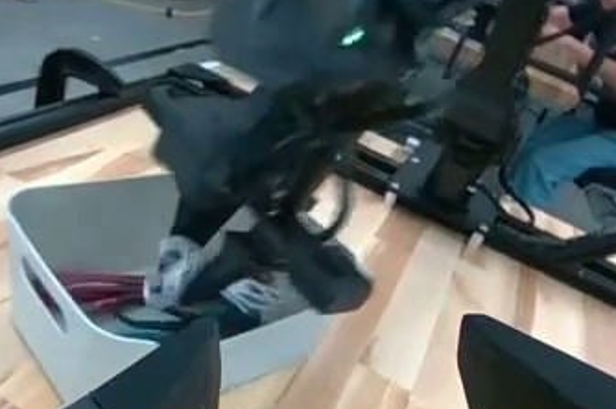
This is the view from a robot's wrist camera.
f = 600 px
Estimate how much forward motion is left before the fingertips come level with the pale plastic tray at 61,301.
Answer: ~0.167 m
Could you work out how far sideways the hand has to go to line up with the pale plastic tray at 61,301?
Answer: 0.120 m left
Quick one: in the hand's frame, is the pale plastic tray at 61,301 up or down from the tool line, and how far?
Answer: 0.072 m down
